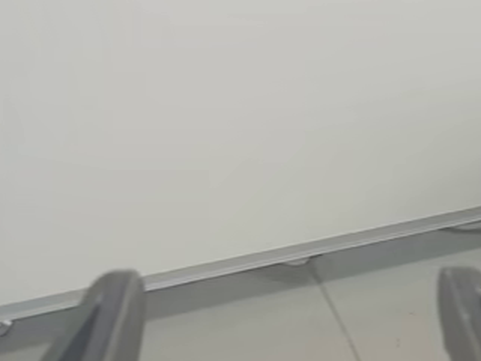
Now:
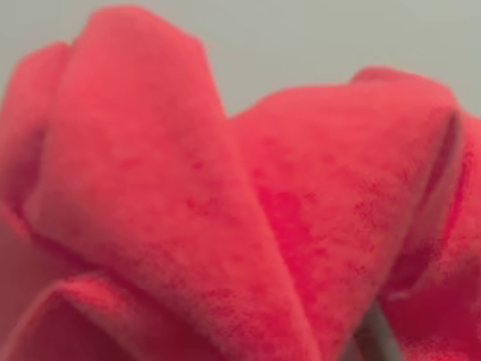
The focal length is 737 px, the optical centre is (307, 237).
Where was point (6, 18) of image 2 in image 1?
out of view
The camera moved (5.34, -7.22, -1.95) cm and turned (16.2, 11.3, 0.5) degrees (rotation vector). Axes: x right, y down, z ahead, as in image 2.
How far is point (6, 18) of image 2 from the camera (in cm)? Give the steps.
In image 1: out of view, so can't triangulate
Depth ≈ 59.3 cm
